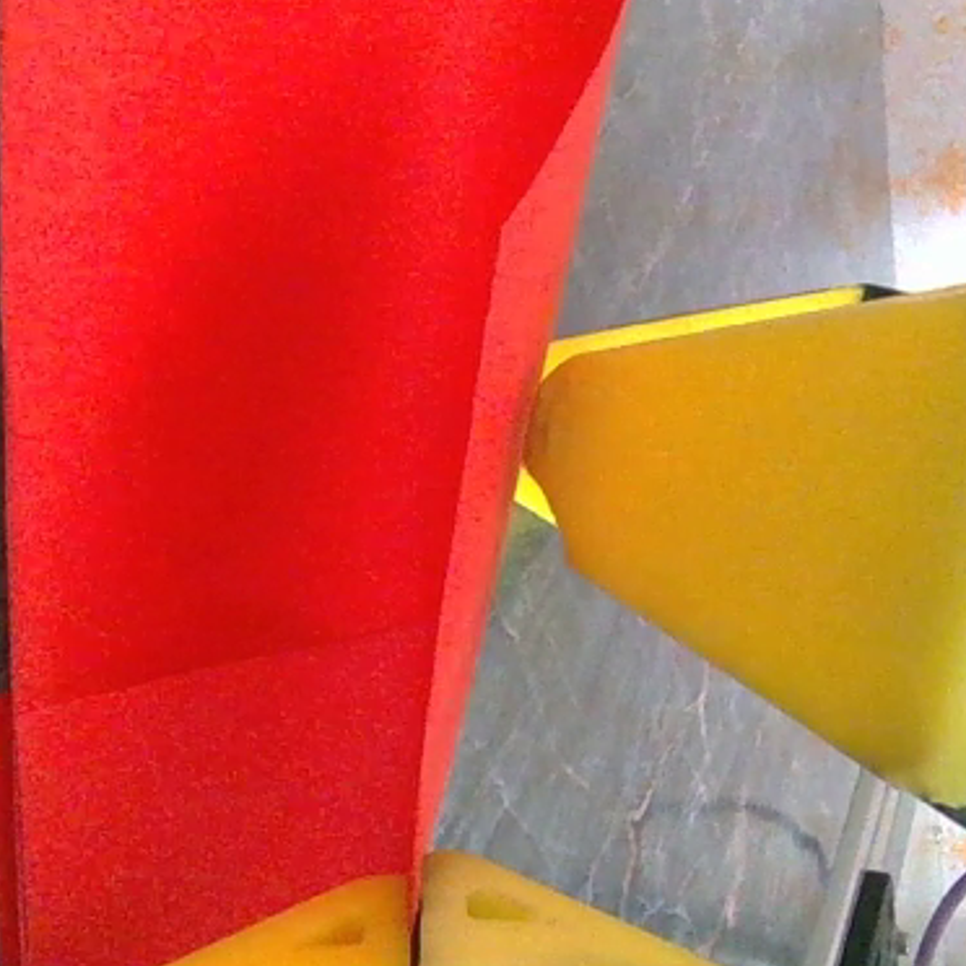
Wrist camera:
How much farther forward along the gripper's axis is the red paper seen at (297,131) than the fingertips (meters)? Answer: 0.04
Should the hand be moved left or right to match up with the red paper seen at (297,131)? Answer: left
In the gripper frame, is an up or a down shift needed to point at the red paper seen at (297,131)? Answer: up
